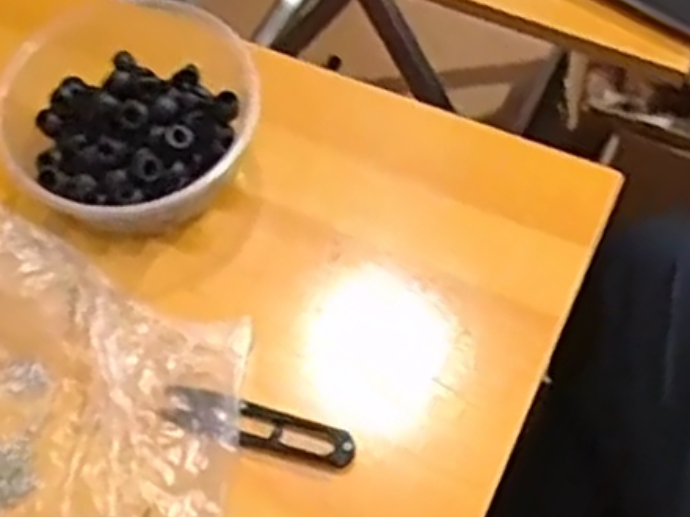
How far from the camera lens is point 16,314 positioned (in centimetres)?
54.7

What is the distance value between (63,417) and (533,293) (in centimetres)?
25.7

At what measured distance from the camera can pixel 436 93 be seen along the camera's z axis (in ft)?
3.40

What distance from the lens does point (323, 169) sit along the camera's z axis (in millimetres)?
630

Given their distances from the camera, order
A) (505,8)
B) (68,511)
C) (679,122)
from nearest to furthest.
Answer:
(68,511) → (505,8) → (679,122)

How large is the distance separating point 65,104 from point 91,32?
5.7 centimetres

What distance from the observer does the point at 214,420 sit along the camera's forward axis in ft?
1.72

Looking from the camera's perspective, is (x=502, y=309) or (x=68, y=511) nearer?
(x=68, y=511)

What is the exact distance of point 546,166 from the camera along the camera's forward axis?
1.967 ft

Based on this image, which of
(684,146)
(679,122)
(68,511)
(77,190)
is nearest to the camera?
(68,511)

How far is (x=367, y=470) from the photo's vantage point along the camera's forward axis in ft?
1.71

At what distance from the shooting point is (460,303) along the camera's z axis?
56.9 cm

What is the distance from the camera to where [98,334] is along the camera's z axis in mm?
544

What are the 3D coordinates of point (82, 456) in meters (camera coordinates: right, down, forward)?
(-0.131, 0.099, 0.517)

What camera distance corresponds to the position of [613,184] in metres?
0.60

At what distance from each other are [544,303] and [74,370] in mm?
252

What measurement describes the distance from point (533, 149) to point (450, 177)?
0.05m

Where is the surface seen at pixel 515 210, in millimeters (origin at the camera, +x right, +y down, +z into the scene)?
(95, -27, 590)

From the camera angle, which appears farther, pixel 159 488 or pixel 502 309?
pixel 502 309

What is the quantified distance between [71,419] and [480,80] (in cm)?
89.1

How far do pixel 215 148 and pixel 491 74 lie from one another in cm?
78.4

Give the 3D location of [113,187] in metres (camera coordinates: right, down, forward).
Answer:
(-0.126, -0.039, 0.566)
